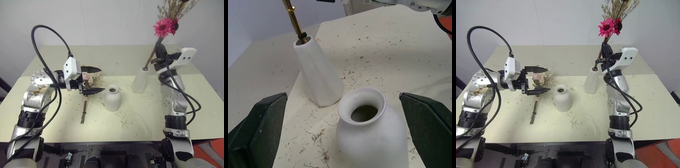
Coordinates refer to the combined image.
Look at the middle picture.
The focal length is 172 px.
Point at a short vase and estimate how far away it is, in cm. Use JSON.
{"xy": [372, 143], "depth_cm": 16.2}
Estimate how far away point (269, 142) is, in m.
0.07
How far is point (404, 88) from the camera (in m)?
0.33
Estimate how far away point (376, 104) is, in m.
0.17
